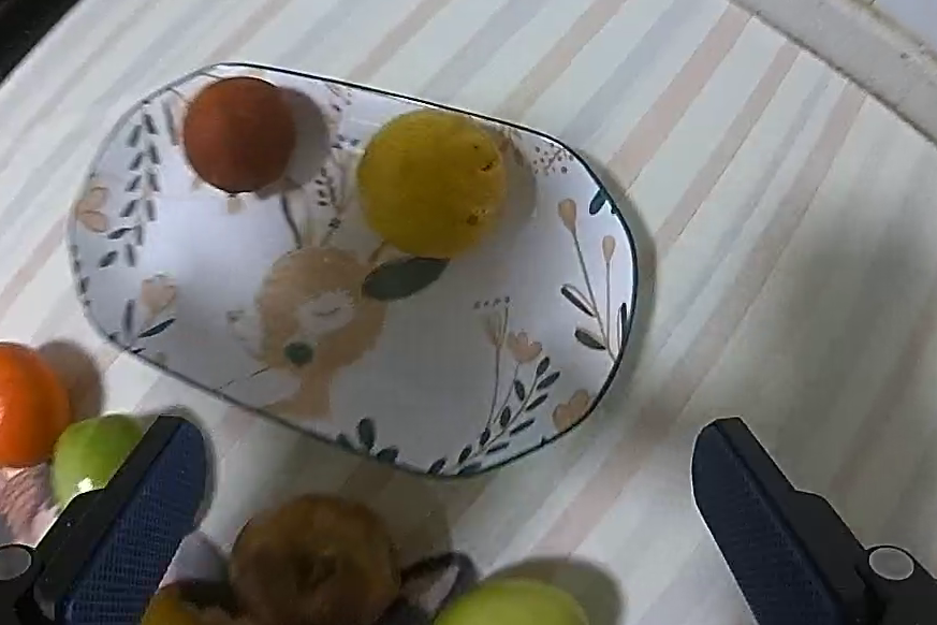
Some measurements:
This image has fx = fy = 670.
<question>Sweeping a sheet leftward across the whole view, which ends up covered last: the green fruit seen at <97, 452> or the brown-orange fruit seen at <240, 135>?
A. the green fruit B. the brown-orange fruit</question>
<answer>A</answer>
<question>Reading the picture as a north-up map, is the green fruit seen at <97, 452> further north than the yellow fruit seen at <429, 185>?
A. no B. yes</question>
<answer>A</answer>
<question>If you rotated the image a full 360 degrees, which side of the yellow fruit seen at <429, 185> would the green fruit seen at <97, 452> be on, left or right?
A. left B. right</question>
<answer>A</answer>
<question>In pixel coordinates with the origin at the top-left and y increasing downward, which has the smaller y value: the brown-orange fruit seen at <240, 135> or the green fruit seen at <97, 452>?
A. the green fruit B. the brown-orange fruit</question>
<answer>B</answer>
